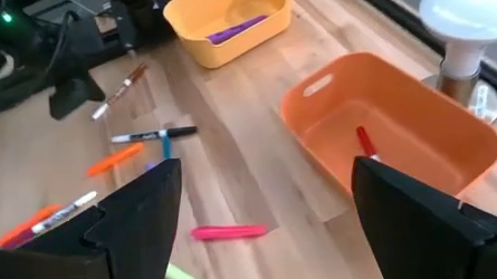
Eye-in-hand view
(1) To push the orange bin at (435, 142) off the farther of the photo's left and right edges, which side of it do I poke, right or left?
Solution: Right.
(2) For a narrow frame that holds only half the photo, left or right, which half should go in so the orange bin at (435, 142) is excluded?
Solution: Left.
